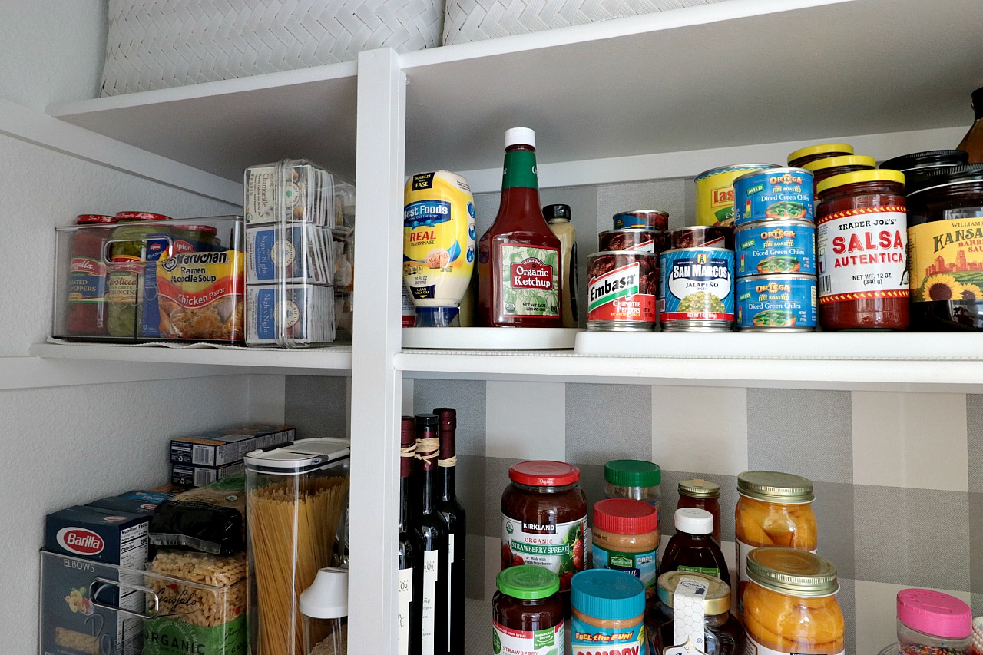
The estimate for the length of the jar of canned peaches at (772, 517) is 0.157 metres.
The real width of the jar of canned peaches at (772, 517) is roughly 0.090 metres.
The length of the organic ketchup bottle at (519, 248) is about 0.209 metres.
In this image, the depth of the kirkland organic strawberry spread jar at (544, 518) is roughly 0.721 metres.
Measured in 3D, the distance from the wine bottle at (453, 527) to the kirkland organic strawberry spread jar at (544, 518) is 0.115 metres.
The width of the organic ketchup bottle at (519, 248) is 0.087 metres.
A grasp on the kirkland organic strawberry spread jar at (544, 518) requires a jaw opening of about 0.092 metres.
